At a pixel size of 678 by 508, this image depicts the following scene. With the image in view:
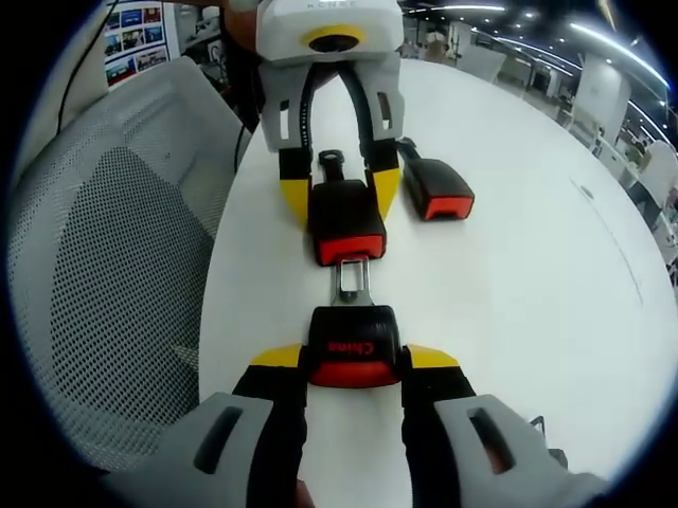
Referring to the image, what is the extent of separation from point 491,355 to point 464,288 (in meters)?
0.056

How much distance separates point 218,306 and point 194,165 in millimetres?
187

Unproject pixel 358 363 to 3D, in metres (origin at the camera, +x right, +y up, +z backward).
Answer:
(0.007, -0.057, -0.104)

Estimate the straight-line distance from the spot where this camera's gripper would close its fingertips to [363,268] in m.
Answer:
0.061

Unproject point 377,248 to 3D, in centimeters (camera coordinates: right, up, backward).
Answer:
(2.2, 0.3, -15.7)

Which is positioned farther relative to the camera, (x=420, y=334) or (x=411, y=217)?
(x=411, y=217)

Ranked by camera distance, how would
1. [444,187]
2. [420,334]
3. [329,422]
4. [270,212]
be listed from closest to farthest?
[329,422] → [420,334] → [444,187] → [270,212]

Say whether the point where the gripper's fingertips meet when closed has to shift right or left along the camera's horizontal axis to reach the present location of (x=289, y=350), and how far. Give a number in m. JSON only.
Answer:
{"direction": "left", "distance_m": 0.031}

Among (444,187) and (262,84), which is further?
(444,187)

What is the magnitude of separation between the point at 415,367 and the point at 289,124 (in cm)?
15.4

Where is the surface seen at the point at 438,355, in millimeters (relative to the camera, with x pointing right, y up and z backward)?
(43, -48, -90)

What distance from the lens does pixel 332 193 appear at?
0.174m

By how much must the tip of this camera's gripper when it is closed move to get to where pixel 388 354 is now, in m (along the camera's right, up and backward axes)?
(0.018, 0.009, 0.018)

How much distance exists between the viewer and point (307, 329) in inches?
5.43

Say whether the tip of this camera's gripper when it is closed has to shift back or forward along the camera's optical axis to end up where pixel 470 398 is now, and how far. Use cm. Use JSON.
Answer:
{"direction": "back", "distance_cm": 7.0}

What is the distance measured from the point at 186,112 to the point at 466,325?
0.377 metres

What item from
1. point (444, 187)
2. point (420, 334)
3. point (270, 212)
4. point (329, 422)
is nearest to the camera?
point (329, 422)

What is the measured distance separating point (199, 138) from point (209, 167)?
46mm

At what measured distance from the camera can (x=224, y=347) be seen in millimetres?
127

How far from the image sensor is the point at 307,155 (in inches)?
5.49

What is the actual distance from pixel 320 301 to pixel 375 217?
70 millimetres

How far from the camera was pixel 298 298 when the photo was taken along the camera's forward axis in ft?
0.495

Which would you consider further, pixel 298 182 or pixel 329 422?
pixel 298 182

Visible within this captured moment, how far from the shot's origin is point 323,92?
1.408 ft

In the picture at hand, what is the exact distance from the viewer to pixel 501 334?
129mm

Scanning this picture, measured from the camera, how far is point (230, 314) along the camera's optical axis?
14.2 centimetres

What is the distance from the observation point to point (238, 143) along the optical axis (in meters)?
0.280
